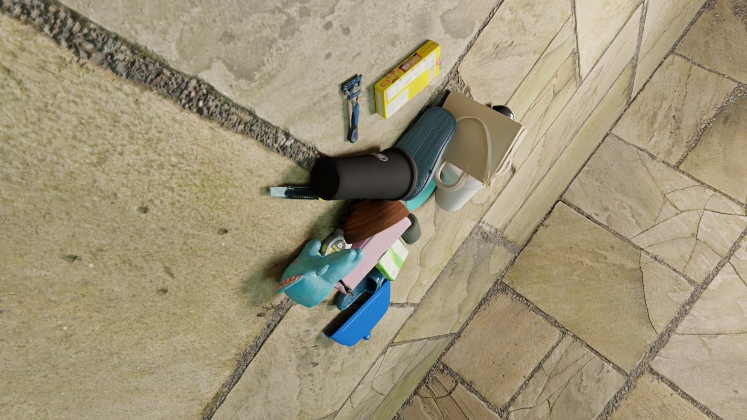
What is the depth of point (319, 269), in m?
1.002
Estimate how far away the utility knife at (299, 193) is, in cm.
94.0
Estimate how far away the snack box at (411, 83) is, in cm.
97.4
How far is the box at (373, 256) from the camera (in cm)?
123.1
